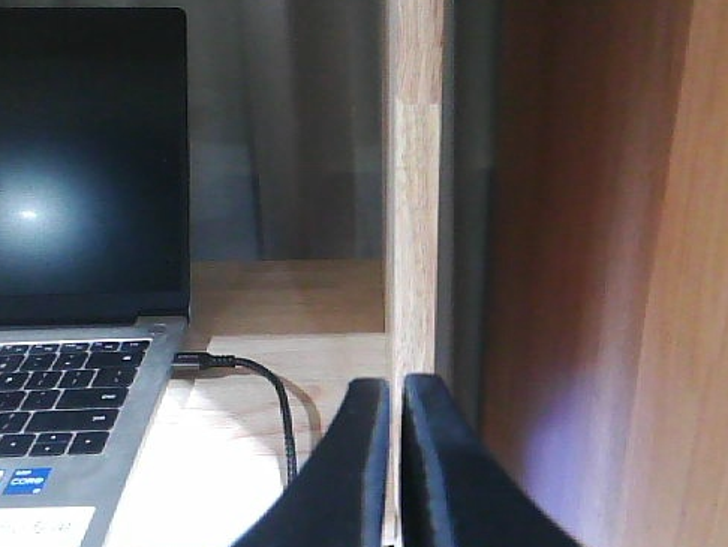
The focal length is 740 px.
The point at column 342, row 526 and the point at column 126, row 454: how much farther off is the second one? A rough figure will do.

approx. 312 mm

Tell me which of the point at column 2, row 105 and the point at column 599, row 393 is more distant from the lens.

the point at column 2, row 105

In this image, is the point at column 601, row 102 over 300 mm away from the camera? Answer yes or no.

yes

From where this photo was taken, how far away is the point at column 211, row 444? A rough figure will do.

approx. 413 mm

